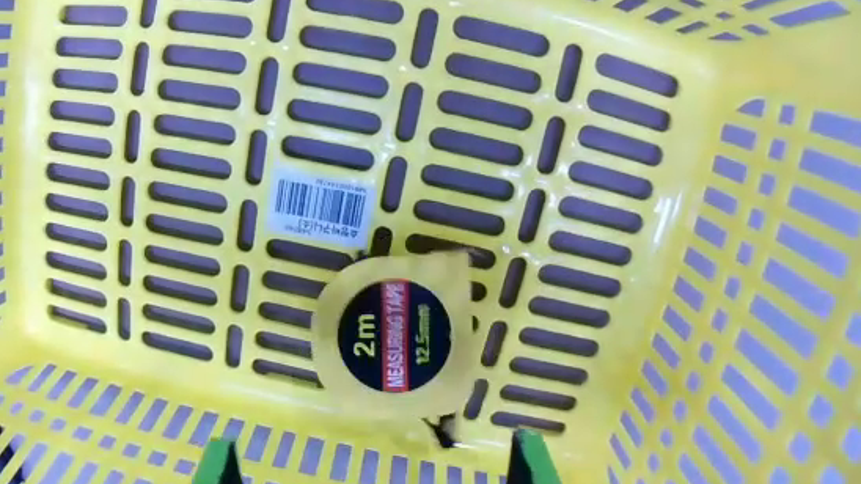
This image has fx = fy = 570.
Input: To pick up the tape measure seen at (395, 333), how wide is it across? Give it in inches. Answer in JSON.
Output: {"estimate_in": 2.3}
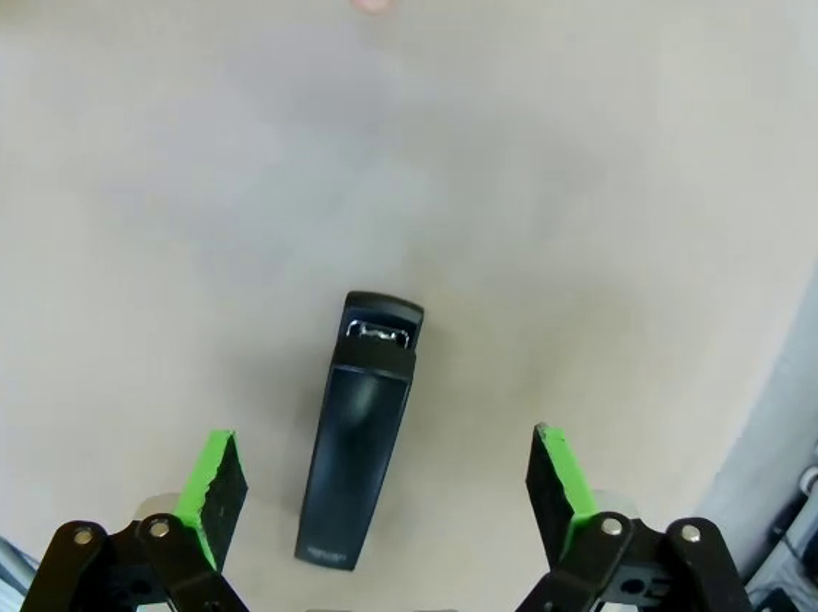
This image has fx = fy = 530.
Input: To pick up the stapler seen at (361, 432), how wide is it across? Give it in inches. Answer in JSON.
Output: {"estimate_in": 1.0}
